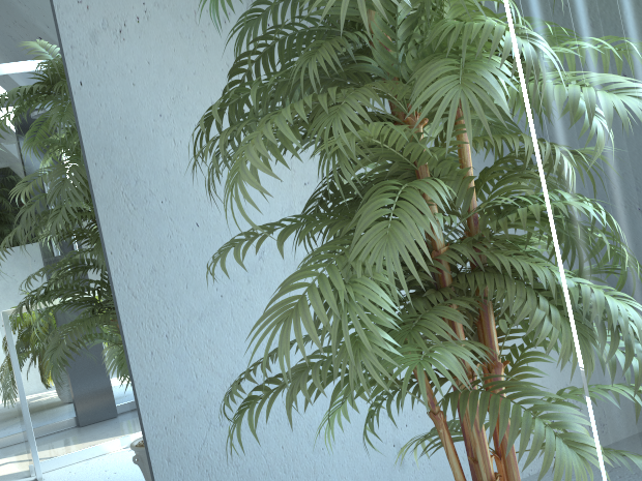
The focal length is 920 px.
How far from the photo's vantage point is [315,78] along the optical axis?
1.79m

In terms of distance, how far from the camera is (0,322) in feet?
7.98

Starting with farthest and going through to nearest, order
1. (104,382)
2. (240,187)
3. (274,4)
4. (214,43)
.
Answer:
(214,43) > (104,382) > (274,4) > (240,187)

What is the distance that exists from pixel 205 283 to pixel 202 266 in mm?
53

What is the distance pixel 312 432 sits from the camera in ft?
9.33

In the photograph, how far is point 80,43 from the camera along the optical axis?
2.57 metres

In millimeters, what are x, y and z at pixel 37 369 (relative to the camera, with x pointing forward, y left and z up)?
(2472, 776, -356)

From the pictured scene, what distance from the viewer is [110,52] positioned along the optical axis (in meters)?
2.61

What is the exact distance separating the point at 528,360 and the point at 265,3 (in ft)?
3.10

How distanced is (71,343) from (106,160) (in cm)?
53

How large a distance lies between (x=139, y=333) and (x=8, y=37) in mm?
908

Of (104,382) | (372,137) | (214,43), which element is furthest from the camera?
(214,43)

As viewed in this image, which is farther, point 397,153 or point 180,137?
point 180,137

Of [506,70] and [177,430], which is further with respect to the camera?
[177,430]

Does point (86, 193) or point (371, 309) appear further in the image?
point (86, 193)

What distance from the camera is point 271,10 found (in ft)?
6.41

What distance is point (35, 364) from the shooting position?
8.10 ft

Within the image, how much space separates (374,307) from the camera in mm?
1458

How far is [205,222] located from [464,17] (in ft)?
3.91

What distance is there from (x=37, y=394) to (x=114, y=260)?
16.8 inches

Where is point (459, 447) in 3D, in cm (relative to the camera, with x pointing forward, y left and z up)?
(310, -45, -69)

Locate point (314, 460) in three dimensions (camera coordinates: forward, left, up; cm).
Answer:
(284, 2, -68)

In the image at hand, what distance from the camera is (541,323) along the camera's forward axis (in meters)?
1.61
